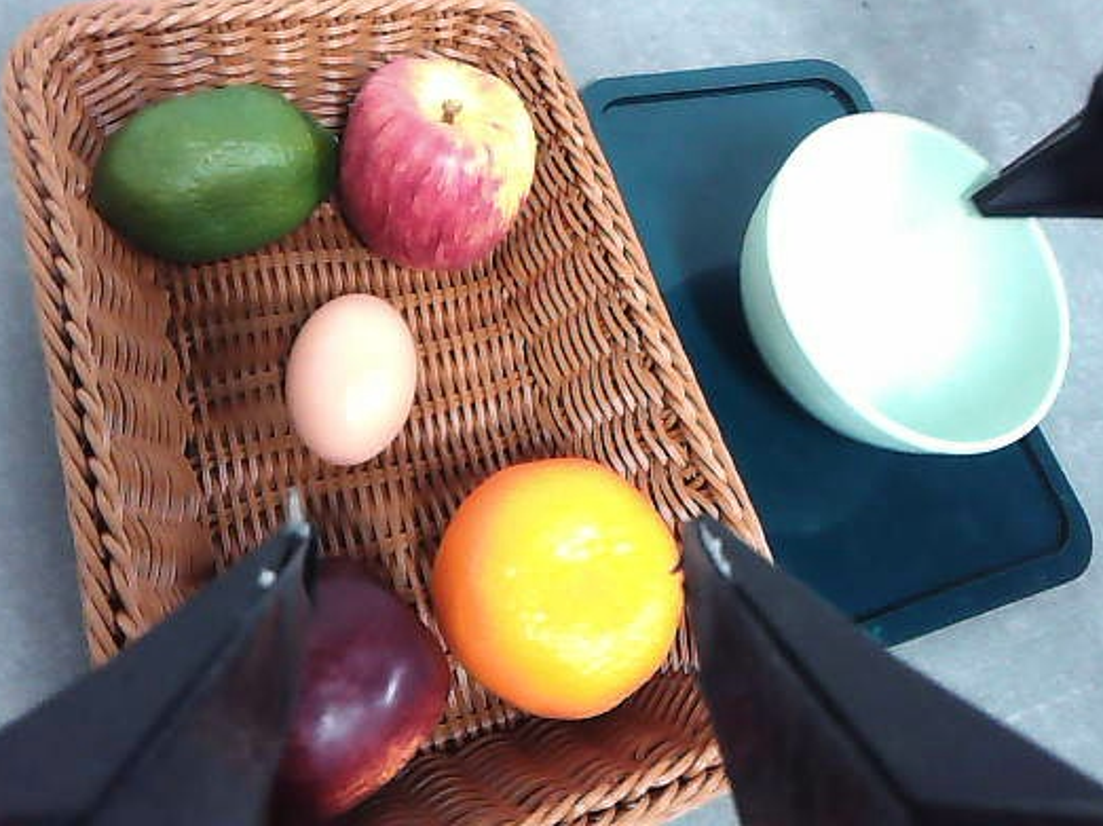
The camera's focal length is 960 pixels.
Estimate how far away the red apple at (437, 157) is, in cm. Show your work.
Physical size ≈ 7.6 cm
Edge pixels: (408, 265), (463, 63)
Size in the image = sqrt((463 - 408)^2 + (265 - 63)^2) = 209 px
Depth = focal length * physical size / size in the image = 960 * 7.6 / 209 = 34.9 cm
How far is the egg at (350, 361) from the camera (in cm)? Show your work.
Physical size ≈ 5.9 cm
Edge pixels: (350, 294), (350, 463)
Size in the image = 463 - 294 = 169 px
Depth = focal length * physical size / size in the image = 960 * 5.9 / 169 = 33.5 cm
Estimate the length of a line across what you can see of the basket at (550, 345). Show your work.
Physical size ≈ 19.9 cm
Edge pixels: (46, 347), (641, 253)
Size in the image = sqrt((641 - 46)^2 + (347 - 253)^2) = 602 px
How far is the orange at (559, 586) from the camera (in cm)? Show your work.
Physical size ≈ 7.5 cm
Edge pixels: (461, 508), (657, 665)
Size in the image = sqrt((657 - 461)^2 + (665 - 508)^2) = 251 px
Depth = focal length * physical size / size in the image = 960 * 7.5 / 251 = 28.7 cm
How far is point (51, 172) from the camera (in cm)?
30.1
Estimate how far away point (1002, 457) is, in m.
0.43
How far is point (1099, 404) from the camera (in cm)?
45.9
